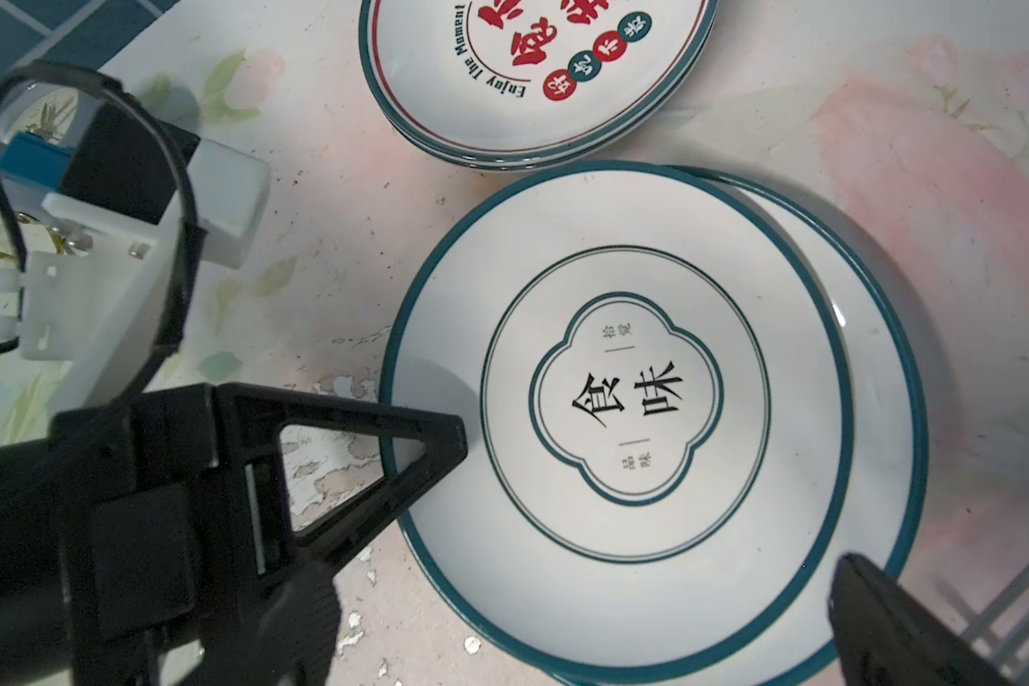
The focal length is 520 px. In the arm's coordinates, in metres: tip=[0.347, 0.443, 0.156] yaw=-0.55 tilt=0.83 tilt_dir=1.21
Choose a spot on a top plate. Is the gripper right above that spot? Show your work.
Top plate: pixel (625, 414)
Where the gripper would land: (634, 534)
Error right in the image ≈ -0.001 m
Error up in the image ≈ 0.043 m
Image right, in the arm's axes = (cos(yaw), sin(yaw)) = (cos(-0.55), sin(-0.55)) = (0.853, -0.523)
Image up, in the arm's axes = (-sin(yaw), cos(yaw)) = (0.523, 0.853)
Move = error right × image right + error up × image up = -0.001 × (0.853, -0.523) + 0.043 × (0.523, 0.853) = (0.022, 0.037) m
Goal = tip + move = (0.347, 0.443) + (0.022, 0.037) = (0.369, 0.480) m
Length of the move = √(0.022² + 0.037²) = 0.043 m
Lined up (within 0.02 m)? 0.043 ≥ 0.02, so no
